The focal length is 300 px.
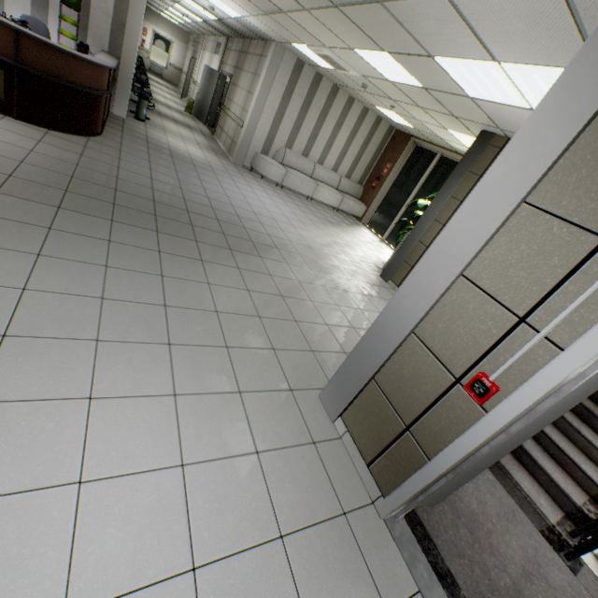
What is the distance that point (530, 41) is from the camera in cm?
252

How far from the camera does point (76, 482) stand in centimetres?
150

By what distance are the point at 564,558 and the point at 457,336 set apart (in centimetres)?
252

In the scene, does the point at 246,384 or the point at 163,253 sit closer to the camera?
the point at 246,384

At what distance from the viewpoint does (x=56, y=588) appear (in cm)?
121

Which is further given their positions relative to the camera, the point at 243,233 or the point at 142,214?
the point at 243,233

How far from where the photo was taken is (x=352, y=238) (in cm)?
870

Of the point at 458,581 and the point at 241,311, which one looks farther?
the point at 241,311

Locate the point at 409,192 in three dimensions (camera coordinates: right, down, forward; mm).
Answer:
(3738, -3612, 10094)

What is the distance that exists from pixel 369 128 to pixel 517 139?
10.1 metres

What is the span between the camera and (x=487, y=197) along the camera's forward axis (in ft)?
5.90

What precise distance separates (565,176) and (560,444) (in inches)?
117

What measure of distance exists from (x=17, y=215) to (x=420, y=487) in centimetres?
414

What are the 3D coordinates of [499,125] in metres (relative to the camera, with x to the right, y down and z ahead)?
(3.20, -2.77, 4.78)

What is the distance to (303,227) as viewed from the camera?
721 centimetres

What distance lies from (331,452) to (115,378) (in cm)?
167

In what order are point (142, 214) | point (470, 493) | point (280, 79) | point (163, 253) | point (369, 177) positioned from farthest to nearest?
point (369, 177), point (280, 79), point (142, 214), point (163, 253), point (470, 493)

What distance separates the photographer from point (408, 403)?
6.78 ft

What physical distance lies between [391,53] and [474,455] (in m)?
5.27

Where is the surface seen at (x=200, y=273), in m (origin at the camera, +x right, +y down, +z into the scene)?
(-1.17, -0.30, 3.54)

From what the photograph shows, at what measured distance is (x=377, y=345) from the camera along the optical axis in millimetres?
2312

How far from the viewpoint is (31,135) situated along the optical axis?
4.39 metres

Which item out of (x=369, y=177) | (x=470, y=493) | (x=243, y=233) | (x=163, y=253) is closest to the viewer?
(x=470, y=493)
